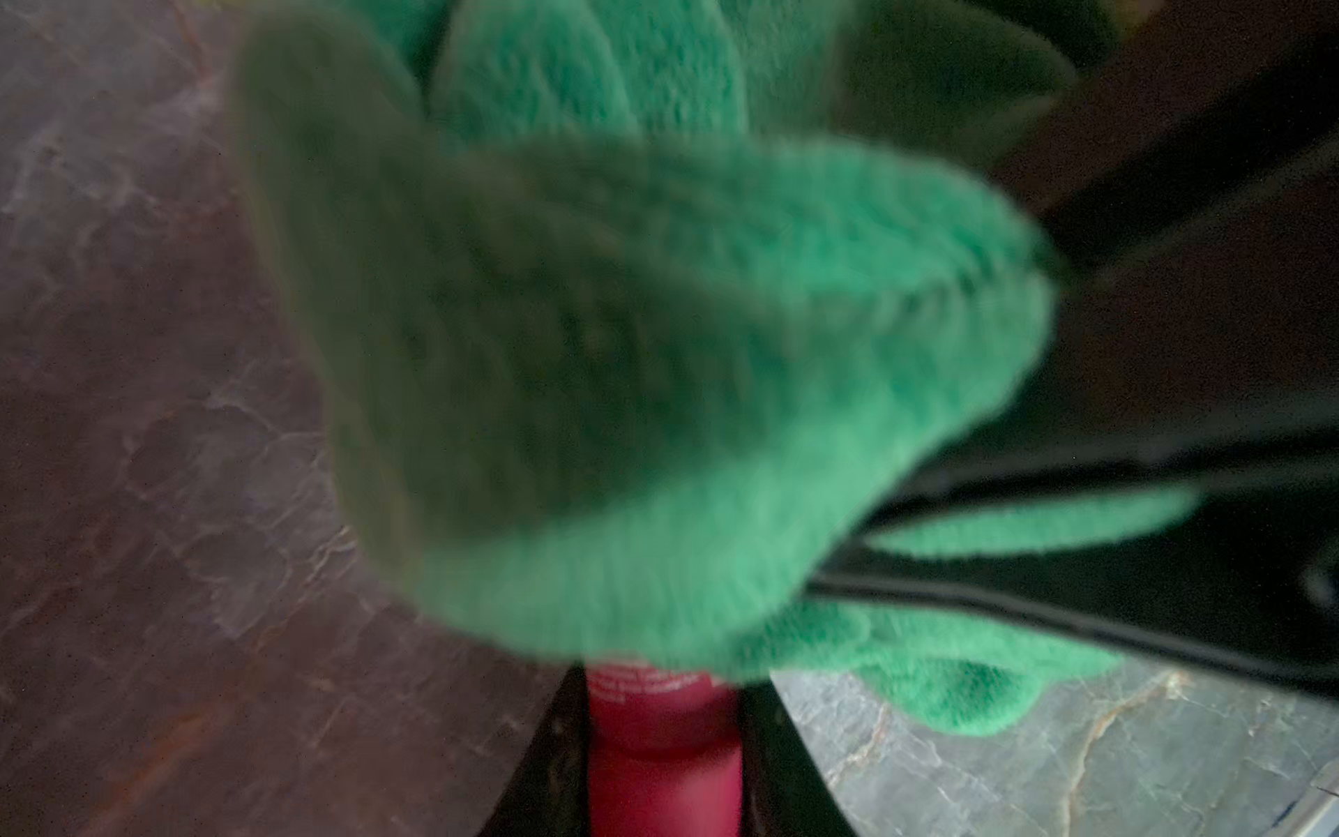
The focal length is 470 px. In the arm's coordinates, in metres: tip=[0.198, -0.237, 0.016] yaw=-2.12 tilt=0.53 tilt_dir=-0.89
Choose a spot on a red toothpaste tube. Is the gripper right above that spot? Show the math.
Red toothpaste tube: at (662, 768)
Where the gripper would land: (666, 680)
Gap right in the picture ≈ -0.005 m
Gap up in the picture ≈ -0.001 m
Picture right, in the arm's axes = (cos(yaw), sin(yaw)) = (cos(-2.12), sin(-2.12)) = (-0.522, -0.853)
Picture up, in the arm's axes = (-sin(yaw), cos(yaw)) = (0.853, -0.522)
Move = gap right × picture right + gap up × picture up = -0.005 × (-0.522, -0.853) + (-0.001) × (0.853, -0.522) = (0.002, 0.005) m
Goal = tip + move = (0.198, -0.237) + (0.002, 0.005) = (0.200, -0.232) m
Distance to move = √(0.002² + 0.005²) = 0.005 m
Lined up (within 0.02 m)? 0.005 < 0.02, so yes
